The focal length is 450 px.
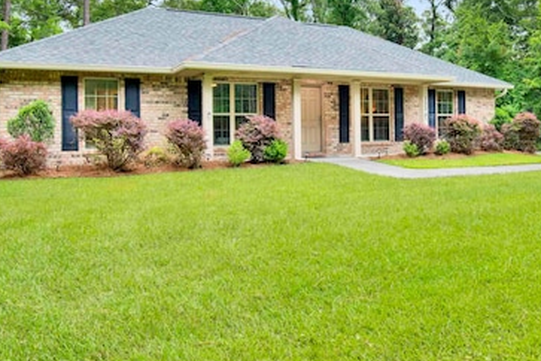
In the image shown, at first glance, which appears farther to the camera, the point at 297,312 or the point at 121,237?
the point at 121,237

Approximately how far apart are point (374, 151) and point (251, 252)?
10.4 metres

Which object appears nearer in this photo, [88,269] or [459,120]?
[88,269]

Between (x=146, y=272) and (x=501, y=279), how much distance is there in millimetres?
2855

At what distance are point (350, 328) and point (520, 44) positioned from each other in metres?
26.5

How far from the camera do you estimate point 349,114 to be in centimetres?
1368

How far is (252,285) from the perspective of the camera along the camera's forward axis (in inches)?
142

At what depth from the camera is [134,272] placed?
4077 millimetres

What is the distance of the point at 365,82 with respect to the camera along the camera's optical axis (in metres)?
13.6

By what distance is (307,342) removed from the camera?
2.74 meters

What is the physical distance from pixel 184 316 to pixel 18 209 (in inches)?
187

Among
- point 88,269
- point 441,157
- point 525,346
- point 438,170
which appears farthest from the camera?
point 441,157

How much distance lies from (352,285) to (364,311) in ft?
1.45

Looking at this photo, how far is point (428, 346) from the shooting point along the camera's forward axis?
2564mm

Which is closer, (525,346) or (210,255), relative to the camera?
(525,346)

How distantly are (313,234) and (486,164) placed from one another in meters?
7.92

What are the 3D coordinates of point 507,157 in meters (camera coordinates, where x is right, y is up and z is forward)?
(6.88, 0.65, 12.36)

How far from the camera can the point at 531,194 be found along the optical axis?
21.0 ft

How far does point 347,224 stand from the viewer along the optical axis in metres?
5.18

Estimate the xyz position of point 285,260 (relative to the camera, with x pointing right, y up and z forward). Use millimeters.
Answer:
(153, -689, 4110)

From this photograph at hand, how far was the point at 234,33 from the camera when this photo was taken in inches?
598

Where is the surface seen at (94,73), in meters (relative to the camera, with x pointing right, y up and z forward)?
(-4.47, 2.79, 11.95)

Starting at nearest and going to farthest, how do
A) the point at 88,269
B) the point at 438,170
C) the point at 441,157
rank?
the point at 88,269
the point at 438,170
the point at 441,157
